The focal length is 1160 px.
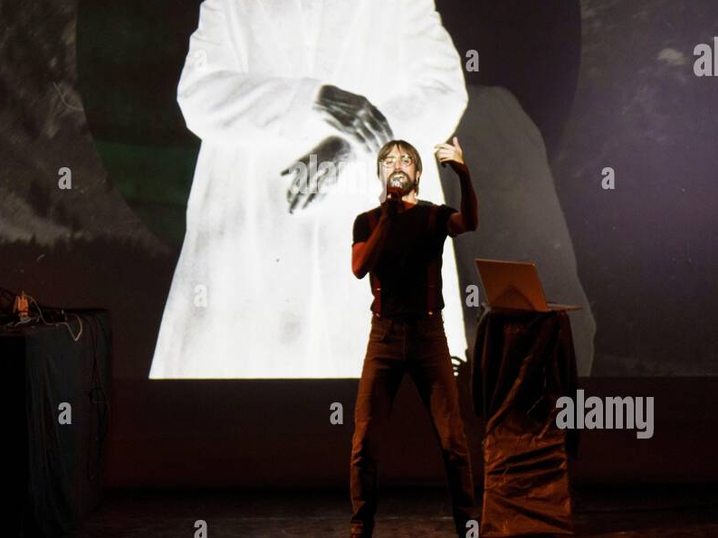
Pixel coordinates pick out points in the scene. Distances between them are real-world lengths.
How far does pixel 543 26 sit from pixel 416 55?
2.07 ft

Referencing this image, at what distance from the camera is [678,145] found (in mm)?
5591

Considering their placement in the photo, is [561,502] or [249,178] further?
[249,178]

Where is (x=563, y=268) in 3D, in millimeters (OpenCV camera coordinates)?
(987, -5, 5602)

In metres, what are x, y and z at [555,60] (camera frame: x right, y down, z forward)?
(0.95, -1.01, 5.55)

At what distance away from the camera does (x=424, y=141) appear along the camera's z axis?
18.1 feet

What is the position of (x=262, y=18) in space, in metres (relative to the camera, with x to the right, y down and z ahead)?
(-0.47, -1.21, 5.53)

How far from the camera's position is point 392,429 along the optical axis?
5690 mm

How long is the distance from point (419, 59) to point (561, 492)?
7.05 feet

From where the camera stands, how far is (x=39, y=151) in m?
5.58

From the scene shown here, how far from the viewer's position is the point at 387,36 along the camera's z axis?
552cm

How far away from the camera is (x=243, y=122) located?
5537 mm

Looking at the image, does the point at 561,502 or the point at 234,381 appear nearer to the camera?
the point at 561,502

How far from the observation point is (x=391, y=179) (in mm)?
4262

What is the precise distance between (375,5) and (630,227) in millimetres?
1634

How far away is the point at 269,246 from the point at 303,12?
44.9 inches

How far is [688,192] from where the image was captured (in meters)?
5.61

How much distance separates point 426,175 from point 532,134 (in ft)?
1.84

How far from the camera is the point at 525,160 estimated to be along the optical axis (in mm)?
5573

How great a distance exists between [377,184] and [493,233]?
0.61 metres
